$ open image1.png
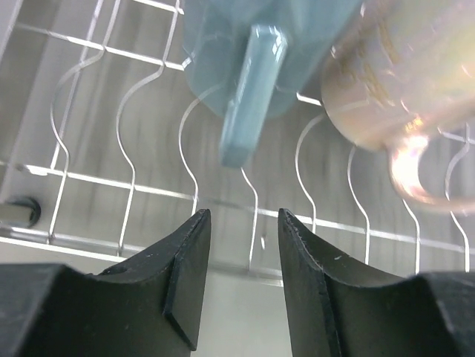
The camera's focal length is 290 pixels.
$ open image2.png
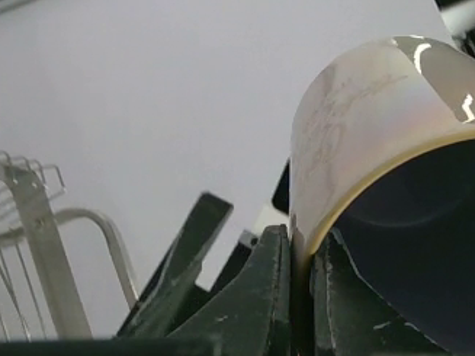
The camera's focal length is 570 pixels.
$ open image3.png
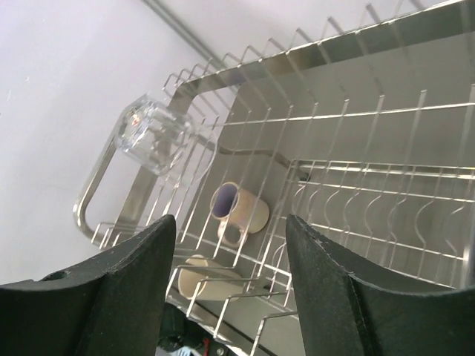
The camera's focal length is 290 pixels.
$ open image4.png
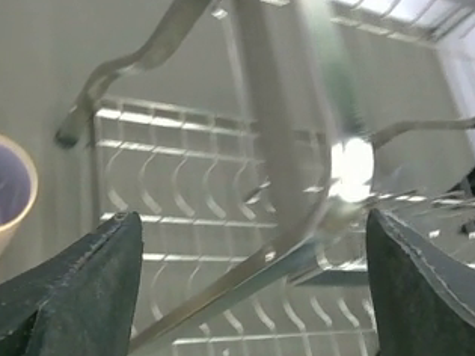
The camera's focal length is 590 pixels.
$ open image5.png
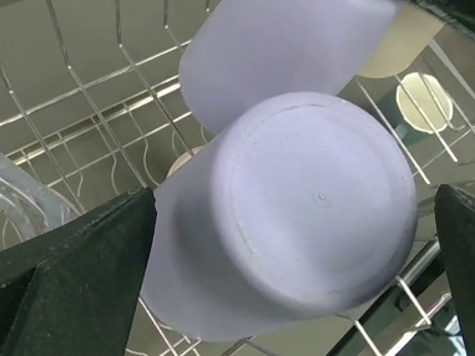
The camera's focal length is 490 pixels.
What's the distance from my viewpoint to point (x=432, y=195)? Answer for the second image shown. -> About 0.207 m.
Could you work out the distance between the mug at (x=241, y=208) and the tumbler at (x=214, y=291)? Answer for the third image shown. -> About 0.175 m.
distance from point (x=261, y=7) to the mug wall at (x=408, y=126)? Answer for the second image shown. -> About 0.888 m.
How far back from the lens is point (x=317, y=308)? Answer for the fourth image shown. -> About 0.714 m.
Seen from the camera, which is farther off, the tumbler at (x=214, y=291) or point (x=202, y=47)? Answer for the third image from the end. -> Point (x=202, y=47).
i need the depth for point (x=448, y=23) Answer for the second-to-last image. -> About 1.168 m.
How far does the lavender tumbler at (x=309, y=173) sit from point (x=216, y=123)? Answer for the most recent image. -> About 0.121 m.
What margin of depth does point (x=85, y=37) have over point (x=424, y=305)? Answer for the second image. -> About 0.818 m.
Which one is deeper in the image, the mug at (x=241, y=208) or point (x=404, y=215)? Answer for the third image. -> The mug at (x=241, y=208).
